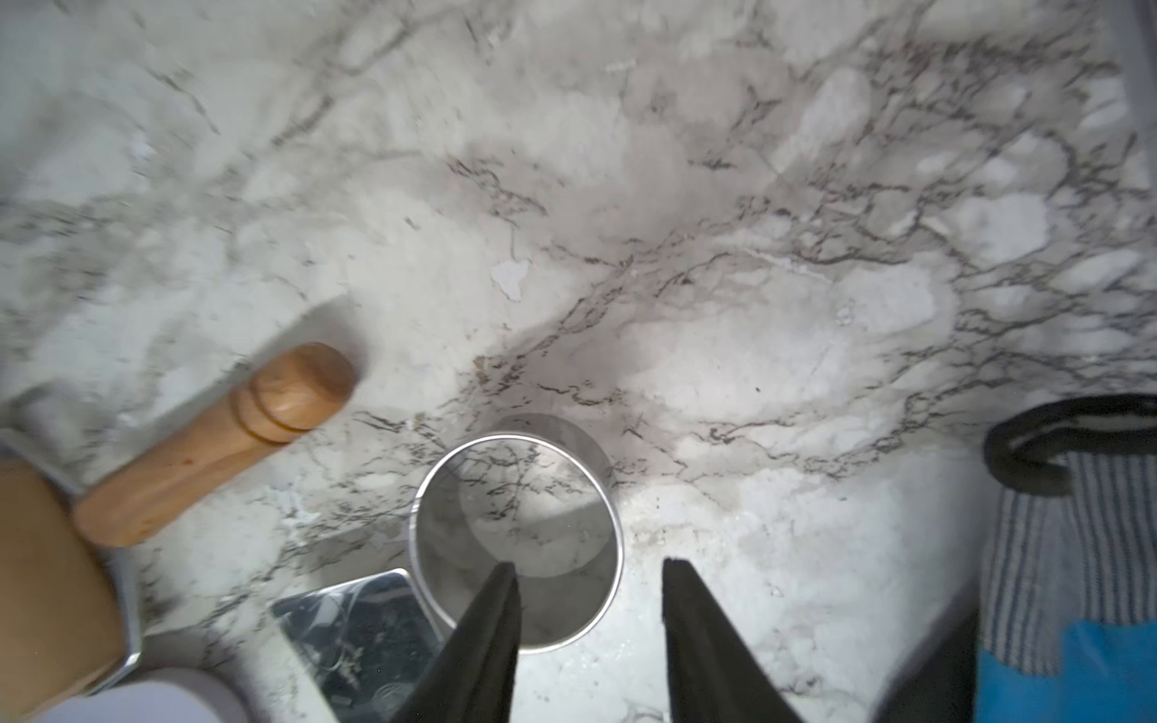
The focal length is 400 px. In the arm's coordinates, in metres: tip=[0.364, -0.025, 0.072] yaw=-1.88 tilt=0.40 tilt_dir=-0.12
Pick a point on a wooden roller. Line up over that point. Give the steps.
Wooden roller: at (294, 393)
Spot straight below the gripper: (597, 483)
Offset right in the picture ≈ -0.105 m
Offset up in the picture ≈ 0.036 m
Picture right, in the arm's axes = (cos(yaw), sin(yaw)) = (cos(-1.88), sin(-1.88)) = (-0.304, -0.953)
Picture up, in the arm's axes = (-sin(yaw), cos(yaw)) = (0.953, -0.304)
Move = offset right * picture right + offset up * picture up = -0.105 * (-0.304, -0.953) + 0.036 * (0.953, -0.304) = (0.066, 0.089) m
Target = tip + move = (0.364, -0.025) + (0.066, 0.089) = (0.430, 0.064) m
Length of the move = sqrt(0.066^2 + 0.089^2) = 0.111 m
Lined up to begin with (within 0.02 m)? 0.111 >= 0.02, so no
